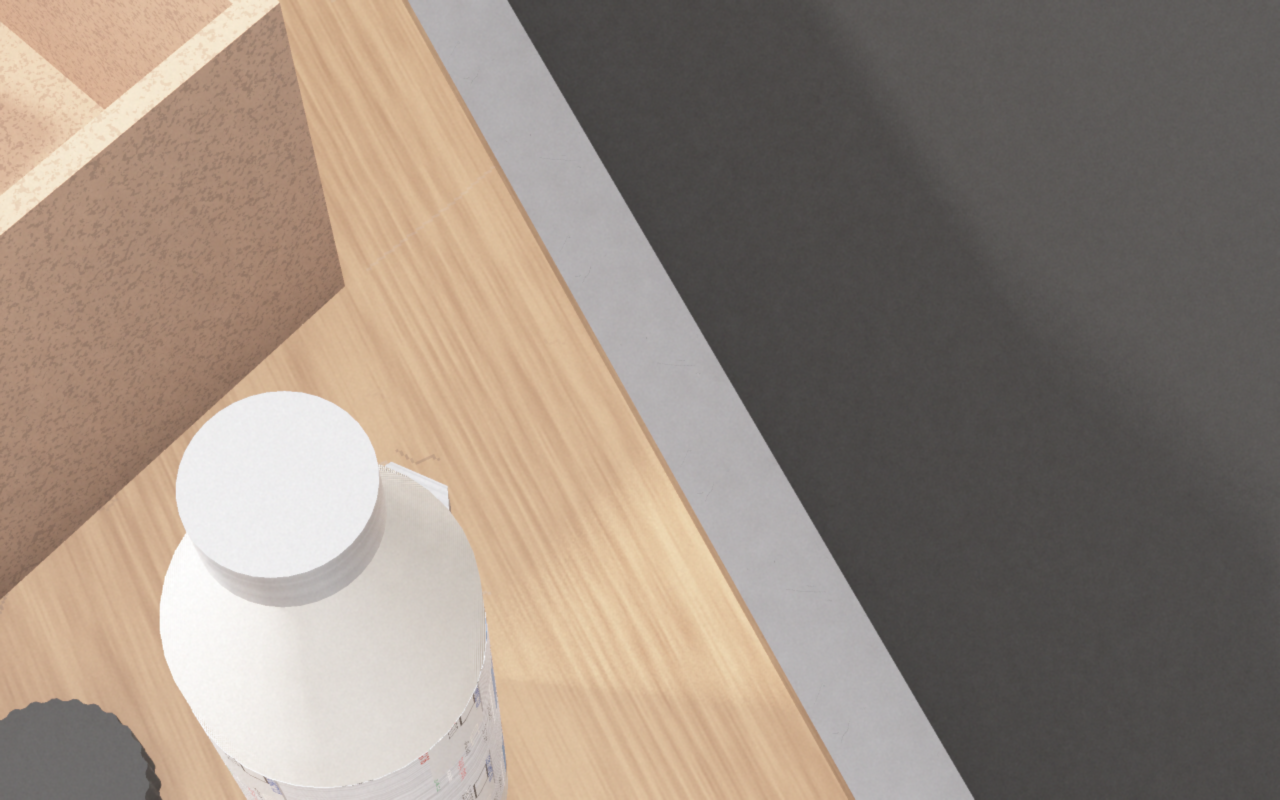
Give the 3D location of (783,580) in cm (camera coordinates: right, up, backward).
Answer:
(8.2, -10.3, -116.7)

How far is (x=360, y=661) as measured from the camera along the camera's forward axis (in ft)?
1.07

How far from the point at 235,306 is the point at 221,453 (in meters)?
0.18

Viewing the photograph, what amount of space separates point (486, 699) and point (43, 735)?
4.91 inches

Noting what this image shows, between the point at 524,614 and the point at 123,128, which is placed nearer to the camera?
the point at 123,128

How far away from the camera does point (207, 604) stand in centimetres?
32.5

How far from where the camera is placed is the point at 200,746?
1.532 ft

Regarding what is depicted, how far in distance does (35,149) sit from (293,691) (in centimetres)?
25.2

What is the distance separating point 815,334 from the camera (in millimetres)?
1030

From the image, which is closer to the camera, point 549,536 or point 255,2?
point 255,2

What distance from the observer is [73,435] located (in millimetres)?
458

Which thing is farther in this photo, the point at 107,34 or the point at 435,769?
the point at 107,34

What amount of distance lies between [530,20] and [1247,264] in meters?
0.76

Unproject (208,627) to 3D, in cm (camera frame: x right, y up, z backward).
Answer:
(-6.9, -3.6, -32.8)

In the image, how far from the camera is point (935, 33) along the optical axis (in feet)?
2.46

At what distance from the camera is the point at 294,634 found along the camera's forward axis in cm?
31.9

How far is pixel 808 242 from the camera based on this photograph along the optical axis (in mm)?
981

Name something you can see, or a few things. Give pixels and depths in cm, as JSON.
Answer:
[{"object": "bottle", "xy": [327, 615], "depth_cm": 31.8}]
